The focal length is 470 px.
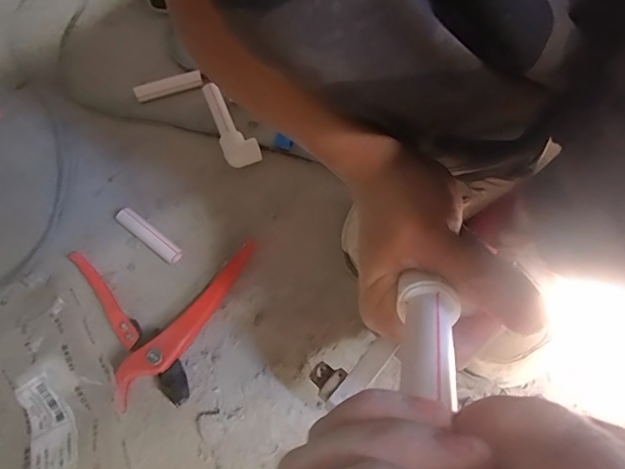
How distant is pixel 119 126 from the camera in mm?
618

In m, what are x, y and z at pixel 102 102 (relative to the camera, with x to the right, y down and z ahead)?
(-0.279, -0.176, 0.627)

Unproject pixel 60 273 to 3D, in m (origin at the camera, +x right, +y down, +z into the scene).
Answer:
(-0.285, 0.044, 0.531)

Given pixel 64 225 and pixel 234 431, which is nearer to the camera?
pixel 234 431

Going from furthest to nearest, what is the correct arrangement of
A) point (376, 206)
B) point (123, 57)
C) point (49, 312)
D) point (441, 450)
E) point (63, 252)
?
point (123, 57)
point (63, 252)
point (49, 312)
point (376, 206)
point (441, 450)

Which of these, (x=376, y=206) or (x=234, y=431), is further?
(x=234, y=431)

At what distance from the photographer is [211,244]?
1.773 feet

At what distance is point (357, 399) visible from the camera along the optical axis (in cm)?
14.9

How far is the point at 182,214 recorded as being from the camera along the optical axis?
0.563 m

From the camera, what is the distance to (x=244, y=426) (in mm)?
467

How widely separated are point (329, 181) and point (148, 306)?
10.09 inches

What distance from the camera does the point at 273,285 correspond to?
20.75 inches

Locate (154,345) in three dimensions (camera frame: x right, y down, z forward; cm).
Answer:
(-16.1, 11.3, 47.8)

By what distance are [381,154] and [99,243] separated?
1.325 ft

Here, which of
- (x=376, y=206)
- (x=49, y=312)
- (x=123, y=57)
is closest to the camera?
(x=376, y=206)

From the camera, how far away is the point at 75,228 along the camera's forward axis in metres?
0.548

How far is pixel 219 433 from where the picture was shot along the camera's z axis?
46.3 centimetres

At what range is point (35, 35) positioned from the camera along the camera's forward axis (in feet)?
2.347

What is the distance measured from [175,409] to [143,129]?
0.356 m

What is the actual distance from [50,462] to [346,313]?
310 millimetres

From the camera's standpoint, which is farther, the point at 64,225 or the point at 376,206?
the point at 64,225

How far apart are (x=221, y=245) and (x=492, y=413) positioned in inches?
16.79

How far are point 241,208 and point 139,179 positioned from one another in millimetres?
139
